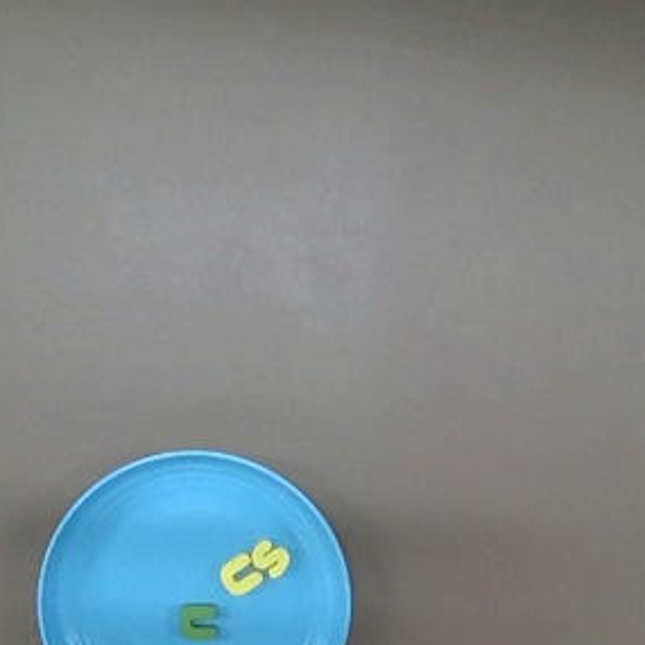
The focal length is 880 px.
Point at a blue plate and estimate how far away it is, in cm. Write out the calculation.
Location: (195, 598)
Endpoints: (39, 603), (349, 603)
Size in the image = 349 − 39 = 310 px
Real size ≈ 19.7 cm
Depth = focal length × real size / size in the image = 880 × 19.7 / 310 = 55.9 cm
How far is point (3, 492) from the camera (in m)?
0.570
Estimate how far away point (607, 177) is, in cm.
56.0
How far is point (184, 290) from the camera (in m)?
0.561
